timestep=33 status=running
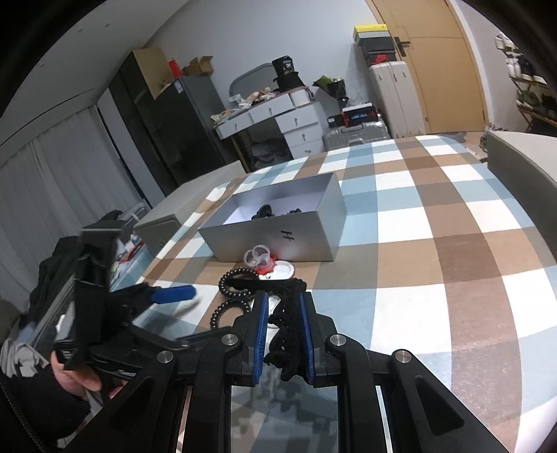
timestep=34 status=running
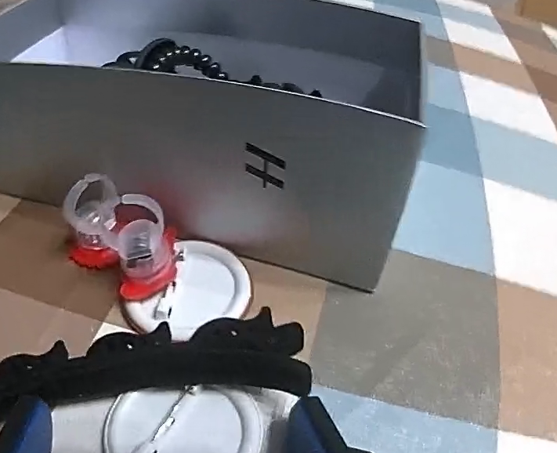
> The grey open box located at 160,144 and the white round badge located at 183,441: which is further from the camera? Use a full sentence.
Comparing the white round badge located at 183,441 and the grey open box located at 160,144, the more distant object is the grey open box.
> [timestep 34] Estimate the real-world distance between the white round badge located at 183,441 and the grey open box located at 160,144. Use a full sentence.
The 3D distance between the white round badge located at 183,441 and the grey open box located at 160,144 comes to 8.8cm.
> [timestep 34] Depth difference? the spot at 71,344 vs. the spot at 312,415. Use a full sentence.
The difference in camera distance, the spot at 71,344 minus the spot at 312,415, is 3.2cm.
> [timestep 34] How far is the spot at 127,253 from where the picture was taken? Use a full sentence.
The spot at 127,253 lies at roughly 14.2cm from the camera.
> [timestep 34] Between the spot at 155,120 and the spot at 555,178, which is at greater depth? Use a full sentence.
Of the spot at 155,120 and the spot at 555,178, the more remote from the camera is the spot at 555,178.
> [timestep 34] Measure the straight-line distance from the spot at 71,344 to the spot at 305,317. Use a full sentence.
A string stretched from the spot at 71,344 to the spot at 305,317 would measure 7.4cm.
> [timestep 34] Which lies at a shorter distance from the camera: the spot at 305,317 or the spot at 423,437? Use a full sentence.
Weighing the spot at 305,317 against the spot at 423,437 for camera distance, the nearer is the spot at 423,437.
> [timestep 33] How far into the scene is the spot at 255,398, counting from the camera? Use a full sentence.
The distance between the lens and the spot at 255,398 is 13.6cm.
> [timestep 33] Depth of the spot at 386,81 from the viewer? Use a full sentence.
By my estimate, the spot at 386,81 is 107.6cm from the camera.
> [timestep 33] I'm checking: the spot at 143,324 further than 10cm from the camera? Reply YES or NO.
YES
